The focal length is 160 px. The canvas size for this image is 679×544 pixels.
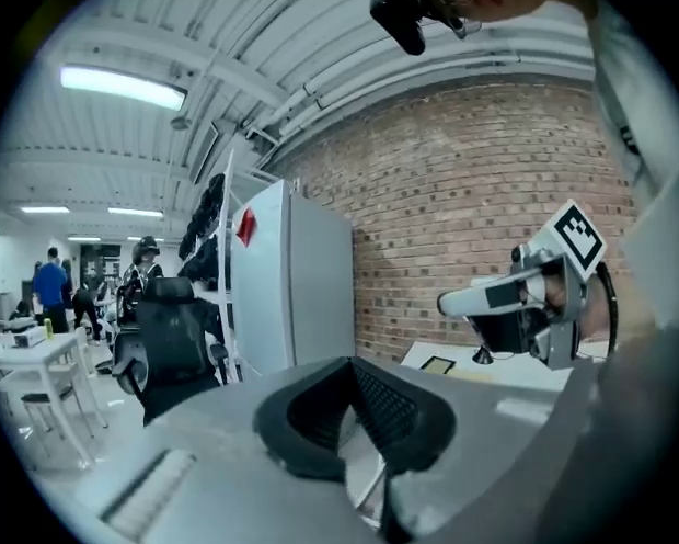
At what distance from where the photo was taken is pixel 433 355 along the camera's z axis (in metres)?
0.698

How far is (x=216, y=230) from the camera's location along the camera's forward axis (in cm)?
90.2

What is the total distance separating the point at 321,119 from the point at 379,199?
111.1 centimetres

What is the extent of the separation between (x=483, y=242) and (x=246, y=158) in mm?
2357

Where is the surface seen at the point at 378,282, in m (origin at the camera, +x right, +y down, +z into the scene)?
(0.241, 0.065, 1.008)

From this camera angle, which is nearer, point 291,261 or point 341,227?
point 291,261

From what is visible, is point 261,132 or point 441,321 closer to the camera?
point 441,321

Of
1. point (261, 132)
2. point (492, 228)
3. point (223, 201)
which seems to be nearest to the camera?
point (492, 228)

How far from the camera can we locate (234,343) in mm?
922

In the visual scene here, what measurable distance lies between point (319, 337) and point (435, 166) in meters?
1.139

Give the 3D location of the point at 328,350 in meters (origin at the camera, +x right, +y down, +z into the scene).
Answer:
(-0.060, 0.404, 0.803)

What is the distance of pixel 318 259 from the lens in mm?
772

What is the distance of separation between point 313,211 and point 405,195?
1.857ft

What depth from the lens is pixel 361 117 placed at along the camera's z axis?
1.049 metres

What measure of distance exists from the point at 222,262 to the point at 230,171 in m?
0.600

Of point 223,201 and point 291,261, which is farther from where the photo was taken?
point 223,201

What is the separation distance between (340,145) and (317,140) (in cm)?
33.0

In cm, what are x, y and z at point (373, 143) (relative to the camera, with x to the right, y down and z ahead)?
(24.5, -93.0, 100.1)

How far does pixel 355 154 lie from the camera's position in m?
1.090

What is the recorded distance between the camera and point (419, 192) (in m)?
0.850

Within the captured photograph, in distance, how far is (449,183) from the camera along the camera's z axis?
75.1cm

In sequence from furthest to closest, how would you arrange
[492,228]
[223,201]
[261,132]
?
1. [261,132]
2. [223,201]
3. [492,228]

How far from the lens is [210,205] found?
92.8cm
